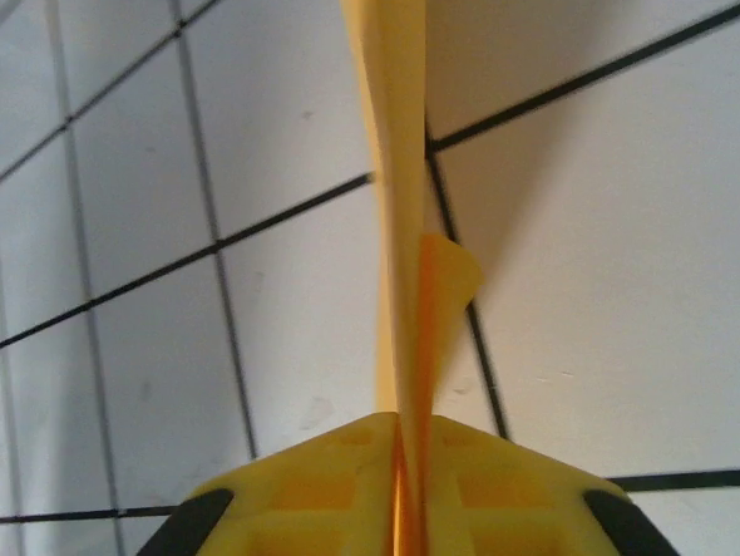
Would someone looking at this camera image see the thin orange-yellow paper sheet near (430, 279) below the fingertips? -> no
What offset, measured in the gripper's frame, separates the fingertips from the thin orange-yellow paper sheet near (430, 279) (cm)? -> right by 0.7 cm, up by 0.4 cm, forward by 5.5 cm
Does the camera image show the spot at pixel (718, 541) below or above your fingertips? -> below
